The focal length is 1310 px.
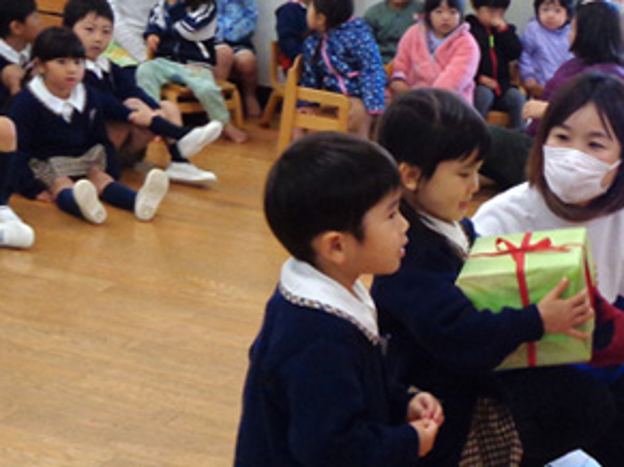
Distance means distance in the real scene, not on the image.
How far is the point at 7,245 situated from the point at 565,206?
2.41 metres

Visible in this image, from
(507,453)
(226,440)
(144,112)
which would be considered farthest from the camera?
(144,112)

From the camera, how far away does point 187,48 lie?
635 centimetres

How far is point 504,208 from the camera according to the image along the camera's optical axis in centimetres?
257

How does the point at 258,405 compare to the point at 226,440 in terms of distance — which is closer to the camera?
the point at 258,405

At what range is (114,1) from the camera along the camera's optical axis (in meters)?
6.46

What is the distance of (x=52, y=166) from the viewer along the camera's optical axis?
199 inches

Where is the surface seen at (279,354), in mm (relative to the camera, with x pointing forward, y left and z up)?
(1732, 41, -159)

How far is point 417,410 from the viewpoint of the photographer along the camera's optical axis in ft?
6.10

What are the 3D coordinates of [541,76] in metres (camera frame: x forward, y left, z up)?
(6.66, -1.17, 0.81)

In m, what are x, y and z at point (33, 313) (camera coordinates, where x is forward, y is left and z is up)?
(3.81, 0.77, -0.23)

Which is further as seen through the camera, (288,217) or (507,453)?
(507,453)

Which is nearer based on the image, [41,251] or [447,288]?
[447,288]

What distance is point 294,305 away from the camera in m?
1.75

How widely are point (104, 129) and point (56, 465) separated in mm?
2583

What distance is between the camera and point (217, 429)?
310cm

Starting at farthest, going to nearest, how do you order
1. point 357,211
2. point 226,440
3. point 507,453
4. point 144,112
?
point 144,112 → point 226,440 → point 507,453 → point 357,211

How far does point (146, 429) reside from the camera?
3.08m

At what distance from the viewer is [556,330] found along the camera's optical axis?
1980mm

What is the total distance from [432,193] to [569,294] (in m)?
0.27

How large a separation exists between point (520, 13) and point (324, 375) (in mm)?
5687

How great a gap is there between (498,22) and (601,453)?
407cm

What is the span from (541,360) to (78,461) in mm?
1247
